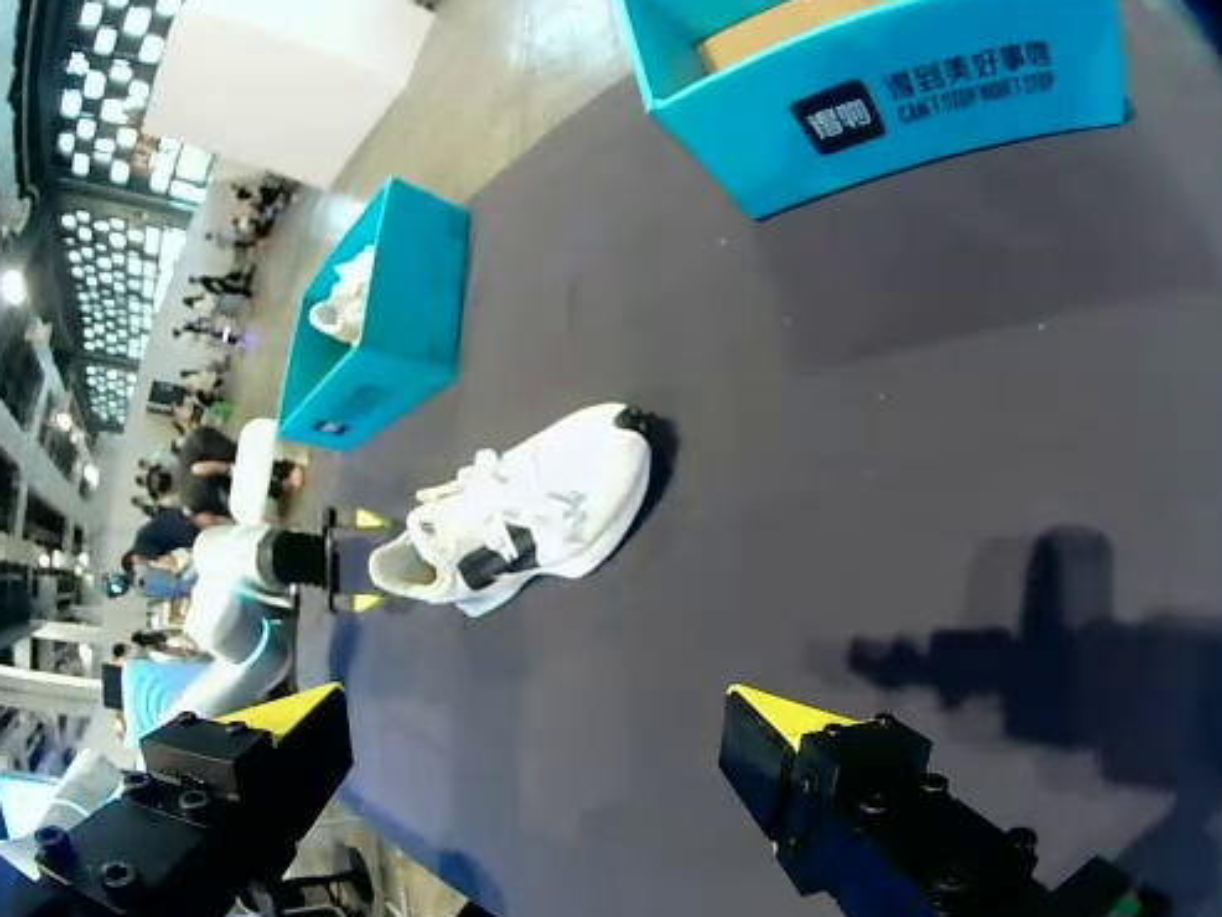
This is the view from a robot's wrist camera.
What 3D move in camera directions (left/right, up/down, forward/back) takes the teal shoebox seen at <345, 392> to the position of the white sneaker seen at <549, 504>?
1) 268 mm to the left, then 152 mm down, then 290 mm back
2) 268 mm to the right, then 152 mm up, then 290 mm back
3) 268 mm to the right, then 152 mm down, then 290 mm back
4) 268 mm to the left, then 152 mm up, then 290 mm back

3

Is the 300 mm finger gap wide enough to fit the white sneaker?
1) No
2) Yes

2

